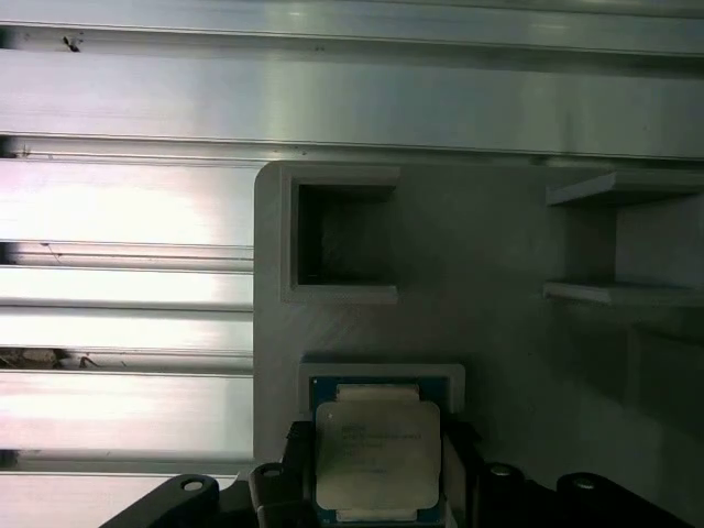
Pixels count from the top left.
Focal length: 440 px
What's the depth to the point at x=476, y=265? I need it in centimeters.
About 16.0 centimeters from the camera.
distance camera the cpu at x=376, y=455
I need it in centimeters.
Somewhere near 14.6 centimeters.
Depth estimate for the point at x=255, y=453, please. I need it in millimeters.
161 millimeters from the camera.
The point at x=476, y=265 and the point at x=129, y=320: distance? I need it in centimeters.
That's roughly 13.3 centimeters.
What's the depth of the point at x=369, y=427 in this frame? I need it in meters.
That's 0.146 meters.
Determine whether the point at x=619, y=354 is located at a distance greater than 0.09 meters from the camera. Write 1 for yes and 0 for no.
1
